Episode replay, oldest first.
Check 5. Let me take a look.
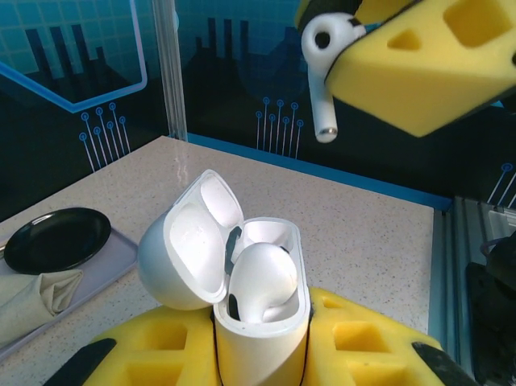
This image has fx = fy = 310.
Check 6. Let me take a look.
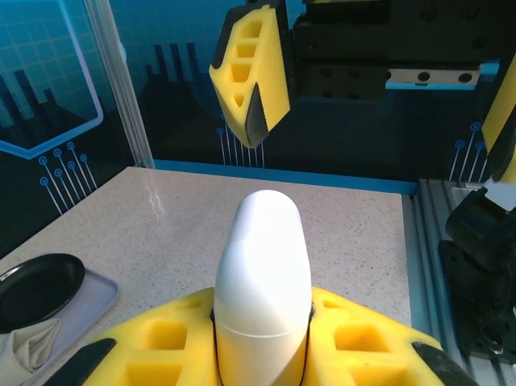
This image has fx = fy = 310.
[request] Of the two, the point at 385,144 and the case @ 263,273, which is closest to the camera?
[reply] the case @ 263,273
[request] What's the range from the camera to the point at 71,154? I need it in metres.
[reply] 0.700m
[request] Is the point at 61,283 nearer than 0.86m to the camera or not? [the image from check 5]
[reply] yes
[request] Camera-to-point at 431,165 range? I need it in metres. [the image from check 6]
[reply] 0.666m
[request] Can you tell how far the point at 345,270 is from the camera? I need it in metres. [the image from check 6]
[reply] 0.488m
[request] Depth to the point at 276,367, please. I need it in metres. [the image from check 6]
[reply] 0.063m
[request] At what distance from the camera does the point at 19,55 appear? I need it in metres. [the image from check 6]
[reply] 0.578m
